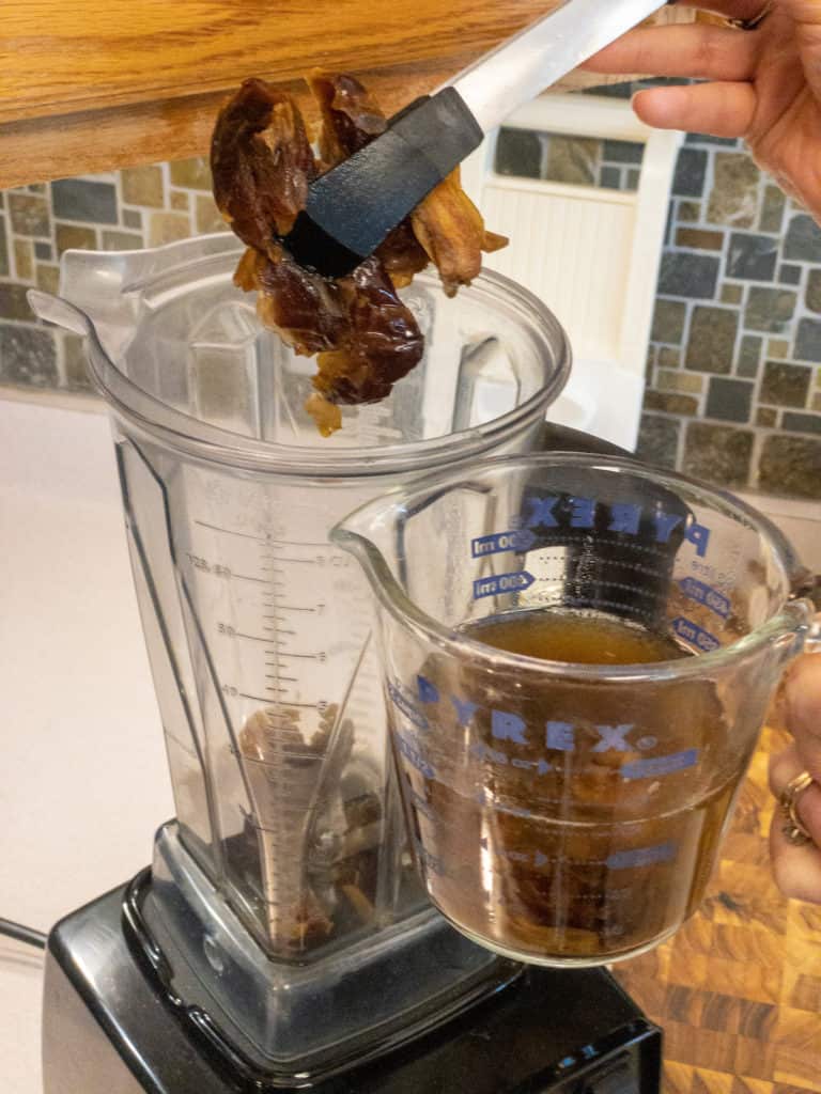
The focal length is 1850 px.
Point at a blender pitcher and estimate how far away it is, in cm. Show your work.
Location: (287, 641)
Edges: (234, 240), (307, 1075)
Size in pixels = sqrt((307 - 234)^2 + (1075 - 240)^2) = 838 px
True size: about 26.0 cm
Depth = focal length * true size / size in pixels = 1850 * 26.0 / 838 = 57.4 cm
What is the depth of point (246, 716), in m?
0.563
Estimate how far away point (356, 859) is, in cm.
58.2
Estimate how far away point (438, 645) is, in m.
0.468
